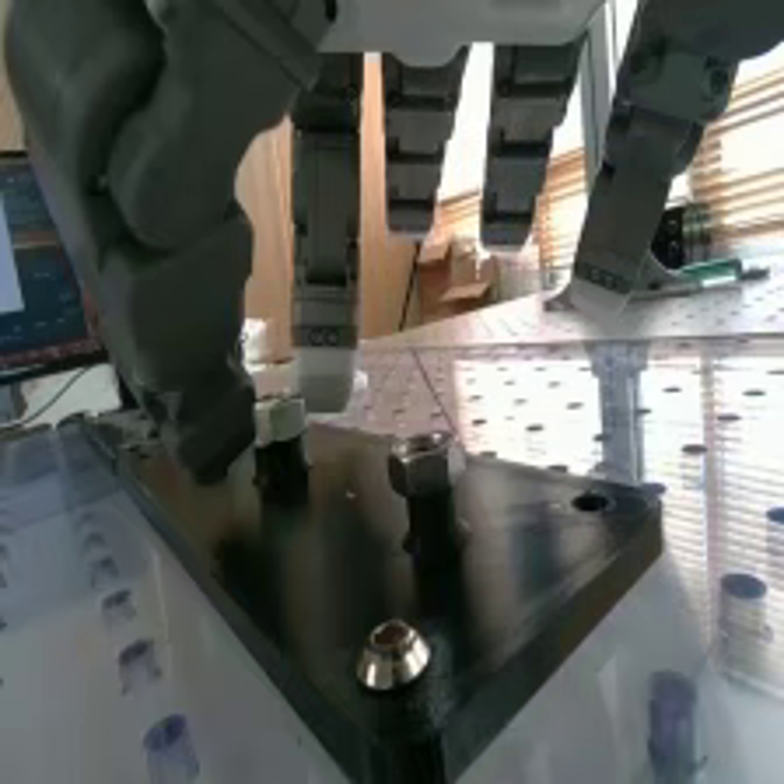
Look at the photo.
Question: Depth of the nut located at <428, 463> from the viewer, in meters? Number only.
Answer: 0.085

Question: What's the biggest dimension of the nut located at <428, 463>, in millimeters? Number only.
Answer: 14

